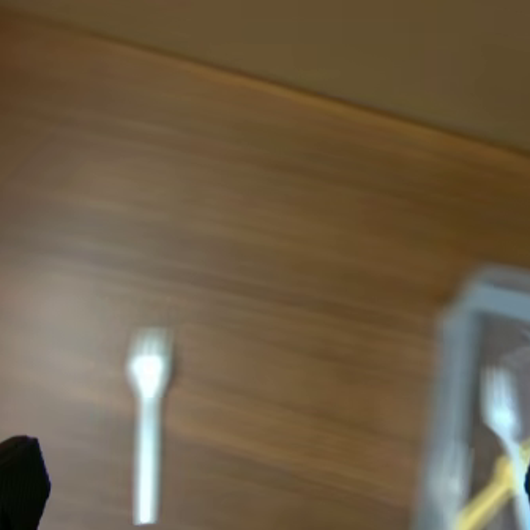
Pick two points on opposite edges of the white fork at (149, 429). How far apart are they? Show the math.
Real size ≈ 16.7 cm
Opposite edges: (149, 328), (149, 522)
Size in the image = 522 - 328 = 194 px
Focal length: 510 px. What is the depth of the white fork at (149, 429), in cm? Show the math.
Distance = focal length * real size / size in the image = 510 * 16.7 / 194 = 43.9 cm
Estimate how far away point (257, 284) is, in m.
0.50
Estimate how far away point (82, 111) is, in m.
0.55
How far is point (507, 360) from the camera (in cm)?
48.9
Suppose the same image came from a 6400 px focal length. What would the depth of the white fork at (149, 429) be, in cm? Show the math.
Distance = focal length * real size / size in the image = 6400 * 16.7 / 194 = 550.9 cm
